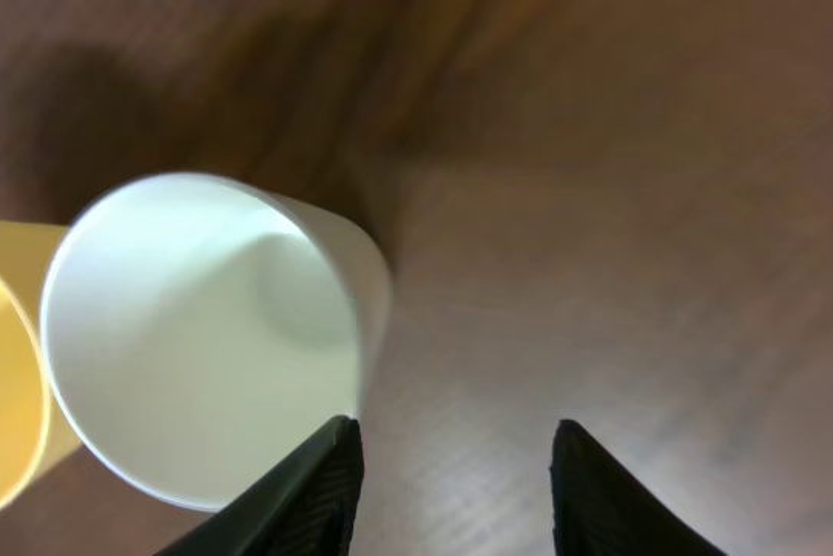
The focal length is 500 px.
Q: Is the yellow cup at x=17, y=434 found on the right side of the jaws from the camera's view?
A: No.
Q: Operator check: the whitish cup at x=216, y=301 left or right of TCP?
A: Left.
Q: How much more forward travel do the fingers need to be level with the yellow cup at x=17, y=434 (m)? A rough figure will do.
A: Approximately 0.05 m.
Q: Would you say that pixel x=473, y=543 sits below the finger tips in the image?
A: Yes.
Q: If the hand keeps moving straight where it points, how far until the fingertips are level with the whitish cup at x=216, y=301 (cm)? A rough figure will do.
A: Approximately 8 cm.
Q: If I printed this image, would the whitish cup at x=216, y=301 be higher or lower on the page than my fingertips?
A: Higher.
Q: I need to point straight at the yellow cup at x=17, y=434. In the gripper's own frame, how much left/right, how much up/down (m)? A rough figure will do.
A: 0.13 m left and 0.04 m down.
